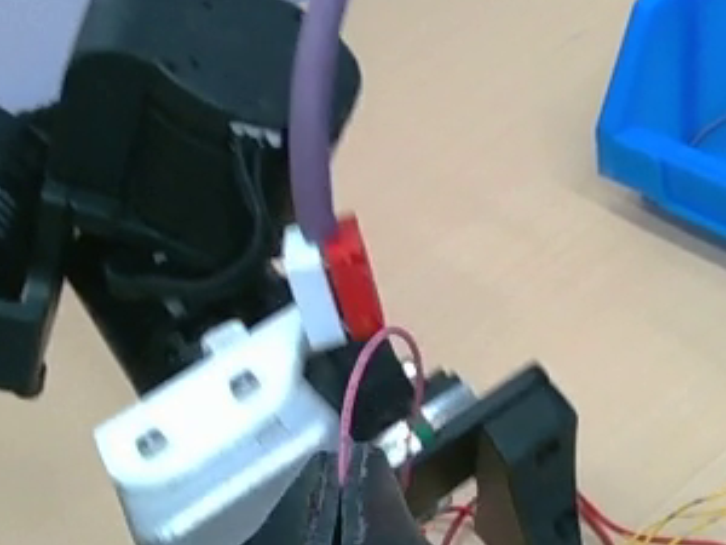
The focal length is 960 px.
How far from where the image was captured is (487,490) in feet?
0.809

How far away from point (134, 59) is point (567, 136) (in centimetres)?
41.7

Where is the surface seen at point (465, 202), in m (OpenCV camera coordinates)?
(0.061, -0.041, 0.574)

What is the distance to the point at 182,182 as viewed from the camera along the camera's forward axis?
0.236 meters

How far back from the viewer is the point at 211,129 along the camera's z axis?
0.224m

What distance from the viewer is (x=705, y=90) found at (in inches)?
21.12

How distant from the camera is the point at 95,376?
541mm

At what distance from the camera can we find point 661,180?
49.3 centimetres

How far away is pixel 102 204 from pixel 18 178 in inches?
1.06

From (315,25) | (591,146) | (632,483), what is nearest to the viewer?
(315,25)

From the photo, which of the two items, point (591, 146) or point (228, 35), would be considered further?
point (591, 146)

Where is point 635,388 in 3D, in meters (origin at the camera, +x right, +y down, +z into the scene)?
(0.131, 0.056, 0.455)

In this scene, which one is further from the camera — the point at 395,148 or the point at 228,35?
the point at 395,148

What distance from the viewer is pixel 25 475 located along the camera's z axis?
0.503m

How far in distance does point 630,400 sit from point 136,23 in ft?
1.021

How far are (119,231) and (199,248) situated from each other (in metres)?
0.023

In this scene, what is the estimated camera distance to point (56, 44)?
740 mm

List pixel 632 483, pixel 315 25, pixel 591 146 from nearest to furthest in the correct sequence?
pixel 315 25 → pixel 632 483 → pixel 591 146

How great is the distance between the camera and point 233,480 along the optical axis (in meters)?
0.175

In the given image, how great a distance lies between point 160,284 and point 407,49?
487mm

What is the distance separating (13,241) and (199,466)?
0.105 metres

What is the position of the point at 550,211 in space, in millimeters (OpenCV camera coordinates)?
(108, -34, 553)
